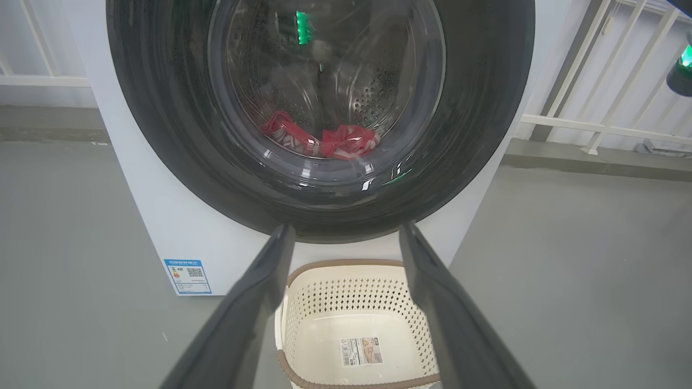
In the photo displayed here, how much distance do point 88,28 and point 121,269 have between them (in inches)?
22.89

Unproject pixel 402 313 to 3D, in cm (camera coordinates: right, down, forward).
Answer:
(13.2, 23.9, 60.6)

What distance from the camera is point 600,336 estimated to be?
2.046ft

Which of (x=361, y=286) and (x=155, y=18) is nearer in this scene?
(x=155, y=18)

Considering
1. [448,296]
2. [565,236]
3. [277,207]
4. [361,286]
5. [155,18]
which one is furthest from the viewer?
[565,236]

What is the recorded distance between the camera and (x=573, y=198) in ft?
3.923

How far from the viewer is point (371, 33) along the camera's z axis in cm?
36.6

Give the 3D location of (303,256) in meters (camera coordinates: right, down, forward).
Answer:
(-0.085, 0.094, 0.535)

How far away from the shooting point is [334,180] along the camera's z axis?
45.6 cm

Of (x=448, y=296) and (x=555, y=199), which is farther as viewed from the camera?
(x=555, y=199)

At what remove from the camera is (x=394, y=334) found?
22.97 inches

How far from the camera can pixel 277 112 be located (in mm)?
466

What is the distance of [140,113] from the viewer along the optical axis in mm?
316

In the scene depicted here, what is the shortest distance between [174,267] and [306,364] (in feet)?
1.080

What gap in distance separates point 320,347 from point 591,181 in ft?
5.458

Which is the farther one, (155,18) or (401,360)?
(401,360)

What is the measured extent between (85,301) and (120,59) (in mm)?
583

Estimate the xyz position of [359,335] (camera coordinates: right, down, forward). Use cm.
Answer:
(3.0, 27.5, 57.4)

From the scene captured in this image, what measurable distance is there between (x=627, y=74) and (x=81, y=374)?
2299mm

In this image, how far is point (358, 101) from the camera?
17.64 inches

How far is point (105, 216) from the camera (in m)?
0.799

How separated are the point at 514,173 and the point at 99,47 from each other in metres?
1.579

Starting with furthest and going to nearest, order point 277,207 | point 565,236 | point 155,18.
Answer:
1. point 565,236
2. point 277,207
3. point 155,18
